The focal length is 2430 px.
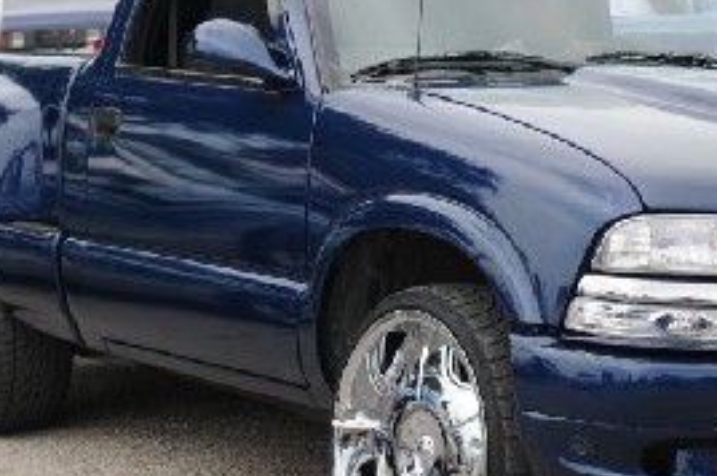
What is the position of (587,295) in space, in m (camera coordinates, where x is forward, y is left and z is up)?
(4.95, -0.47, -0.12)

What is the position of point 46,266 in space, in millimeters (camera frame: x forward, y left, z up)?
(7033, 895, -81)

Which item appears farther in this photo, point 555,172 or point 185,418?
point 185,418

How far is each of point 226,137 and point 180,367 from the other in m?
0.71

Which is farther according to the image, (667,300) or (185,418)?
(185,418)

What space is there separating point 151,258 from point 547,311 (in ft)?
5.76

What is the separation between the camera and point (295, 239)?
19.3 ft

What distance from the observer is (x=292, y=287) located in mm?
5879

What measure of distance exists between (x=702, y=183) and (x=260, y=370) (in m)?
1.53

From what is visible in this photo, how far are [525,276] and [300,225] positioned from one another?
95 cm

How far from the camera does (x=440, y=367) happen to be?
5335 mm

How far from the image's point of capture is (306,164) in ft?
19.2

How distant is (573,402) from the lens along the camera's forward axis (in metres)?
4.89

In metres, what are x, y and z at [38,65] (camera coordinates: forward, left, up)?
(7.32, 0.95, 0.52)

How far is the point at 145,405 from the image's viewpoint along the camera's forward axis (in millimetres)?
8114

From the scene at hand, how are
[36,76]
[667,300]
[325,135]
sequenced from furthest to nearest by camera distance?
[36,76] → [325,135] → [667,300]

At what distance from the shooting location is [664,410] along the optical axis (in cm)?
485

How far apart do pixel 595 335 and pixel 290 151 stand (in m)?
1.25

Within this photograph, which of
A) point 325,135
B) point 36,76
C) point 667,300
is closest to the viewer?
point 667,300

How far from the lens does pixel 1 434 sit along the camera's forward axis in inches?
303

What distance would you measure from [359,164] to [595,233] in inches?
33.8

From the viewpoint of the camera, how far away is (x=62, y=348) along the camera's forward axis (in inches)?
300

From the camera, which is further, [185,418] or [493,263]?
[185,418]
